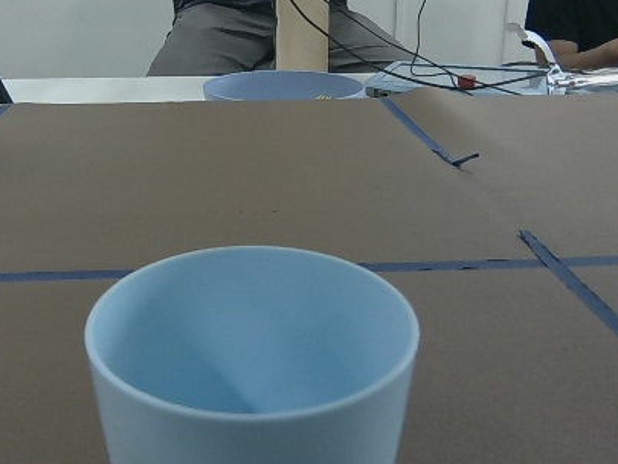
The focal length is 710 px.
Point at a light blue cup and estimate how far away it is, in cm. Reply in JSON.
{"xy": [254, 374], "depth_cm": 20.5}
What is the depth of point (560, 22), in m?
1.777
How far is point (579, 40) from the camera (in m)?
1.769
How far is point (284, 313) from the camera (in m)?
0.202
